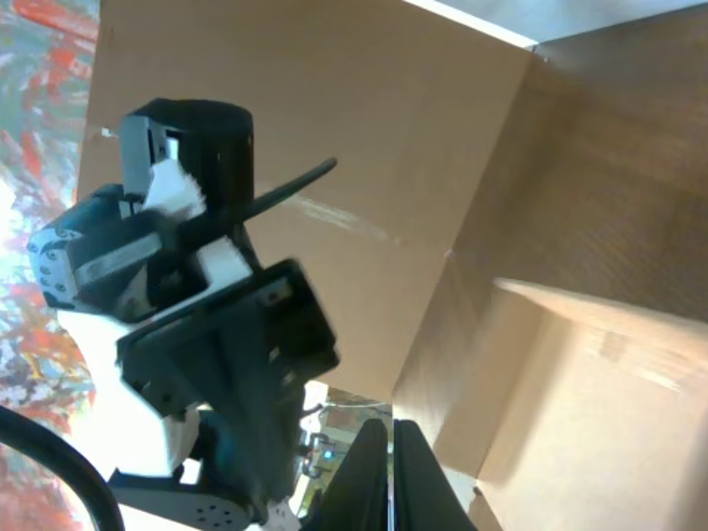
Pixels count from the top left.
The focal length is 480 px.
Distance of pixel (419,77) from the lens? (Unit: centimetres) 85.7
how far pixel (419,77) from pixel (252,289)
(Unit: centimetres) 73.2
Quick one: pixel (251,207) nearer the lens than pixel (252,289)? Return a boolean. false
What's the z-distance of pixel (252,434) from the camera? (Unit: centimetres) 21.5
Estimate how far from the lens pixel (98,154) is. (Unit: centimetres) 95.2
distance from camera to pixel (149,303)? (Unit: centimetres) 21.5
